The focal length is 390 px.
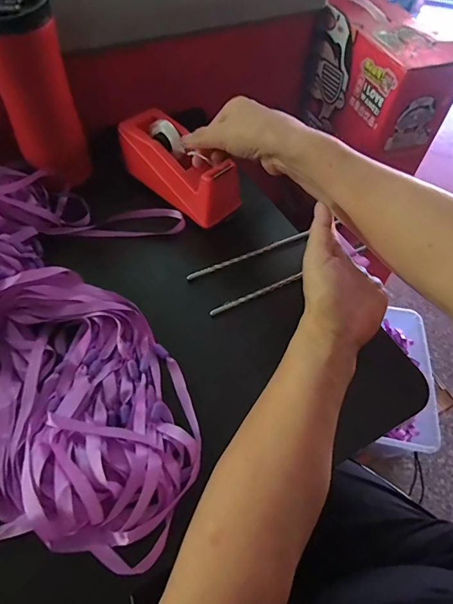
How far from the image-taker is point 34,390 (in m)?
0.316

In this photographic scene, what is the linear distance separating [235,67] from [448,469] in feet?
3.634

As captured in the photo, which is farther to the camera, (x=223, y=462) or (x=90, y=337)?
(x=90, y=337)

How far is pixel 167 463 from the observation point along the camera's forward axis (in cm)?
29.0

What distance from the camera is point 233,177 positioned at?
16.80 inches

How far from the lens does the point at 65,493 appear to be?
0.835 feet

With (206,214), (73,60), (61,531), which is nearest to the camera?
(61,531)

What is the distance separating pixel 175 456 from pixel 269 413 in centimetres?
8.1

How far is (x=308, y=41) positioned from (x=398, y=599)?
2.354 ft

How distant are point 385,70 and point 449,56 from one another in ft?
0.237

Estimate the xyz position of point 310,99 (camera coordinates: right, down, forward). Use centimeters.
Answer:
(14.3, -34.3, 66.8)

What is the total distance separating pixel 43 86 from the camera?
0.401 meters

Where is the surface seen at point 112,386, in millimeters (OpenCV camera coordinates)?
(-94, 70, 325)

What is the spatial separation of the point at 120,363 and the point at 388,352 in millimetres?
649

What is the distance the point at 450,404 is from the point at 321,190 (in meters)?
0.739

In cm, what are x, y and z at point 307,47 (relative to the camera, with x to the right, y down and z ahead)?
(12.4, -39.4, 61.0)

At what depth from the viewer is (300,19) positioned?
0.574 meters

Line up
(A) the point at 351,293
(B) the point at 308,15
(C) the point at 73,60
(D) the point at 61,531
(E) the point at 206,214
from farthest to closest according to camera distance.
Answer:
(B) the point at 308,15
(C) the point at 73,60
(E) the point at 206,214
(A) the point at 351,293
(D) the point at 61,531

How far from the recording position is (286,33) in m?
0.590

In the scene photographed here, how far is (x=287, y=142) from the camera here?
34.4 cm

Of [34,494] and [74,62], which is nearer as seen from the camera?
[34,494]

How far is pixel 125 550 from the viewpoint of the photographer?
27.2 cm

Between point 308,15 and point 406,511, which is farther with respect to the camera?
point 308,15
